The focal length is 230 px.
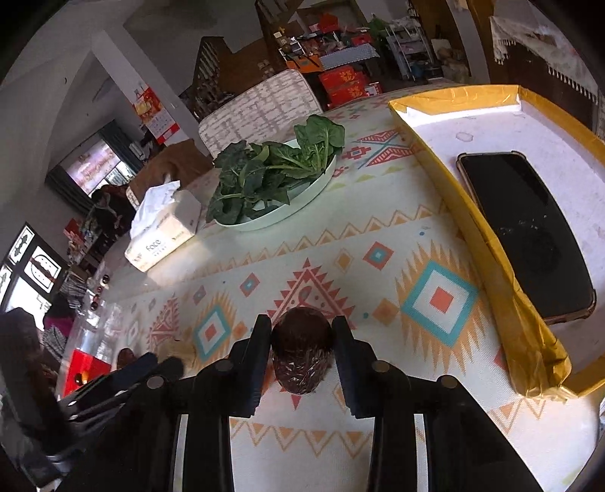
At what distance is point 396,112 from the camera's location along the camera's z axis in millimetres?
193

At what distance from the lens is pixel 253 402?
0.072m

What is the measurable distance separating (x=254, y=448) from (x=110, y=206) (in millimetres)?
3914

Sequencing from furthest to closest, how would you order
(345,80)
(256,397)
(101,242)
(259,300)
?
1. (101,242)
2. (345,80)
3. (259,300)
4. (256,397)

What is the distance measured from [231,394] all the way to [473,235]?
5.53 inches

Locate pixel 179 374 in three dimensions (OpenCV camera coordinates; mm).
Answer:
(-96, 90, 152)

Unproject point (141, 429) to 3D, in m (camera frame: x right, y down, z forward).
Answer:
(-0.048, 0.052, 0.045)

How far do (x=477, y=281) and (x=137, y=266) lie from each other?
0.455 m

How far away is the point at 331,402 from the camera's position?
0.115 meters

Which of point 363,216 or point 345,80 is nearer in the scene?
point 363,216

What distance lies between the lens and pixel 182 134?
2054mm

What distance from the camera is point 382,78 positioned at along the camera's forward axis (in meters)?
2.328

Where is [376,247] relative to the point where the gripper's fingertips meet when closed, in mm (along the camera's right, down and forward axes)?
(57, -47, 37)

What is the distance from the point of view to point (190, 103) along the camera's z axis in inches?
96.02

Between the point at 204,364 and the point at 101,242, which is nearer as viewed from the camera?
the point at 204,364

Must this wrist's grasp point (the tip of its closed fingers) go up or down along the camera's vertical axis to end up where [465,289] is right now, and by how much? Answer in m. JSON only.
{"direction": "up", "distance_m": 0.019}

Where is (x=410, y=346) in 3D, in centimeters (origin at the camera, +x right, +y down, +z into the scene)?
(6.3, 4.8, 11.4)

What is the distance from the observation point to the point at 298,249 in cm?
20.5

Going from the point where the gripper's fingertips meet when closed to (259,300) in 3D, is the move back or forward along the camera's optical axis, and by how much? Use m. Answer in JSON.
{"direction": "forward", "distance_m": 0.060}

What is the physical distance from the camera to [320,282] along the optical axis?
0.562ft

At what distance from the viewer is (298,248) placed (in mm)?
205

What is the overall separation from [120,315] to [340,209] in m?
0.416

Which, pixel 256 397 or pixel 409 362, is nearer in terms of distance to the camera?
pixel 256 397

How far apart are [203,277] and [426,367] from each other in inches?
9.38

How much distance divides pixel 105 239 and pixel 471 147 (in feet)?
13.862

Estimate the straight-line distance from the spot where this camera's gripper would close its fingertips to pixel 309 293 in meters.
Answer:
0.044

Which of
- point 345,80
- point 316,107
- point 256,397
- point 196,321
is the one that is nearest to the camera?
point 256,397
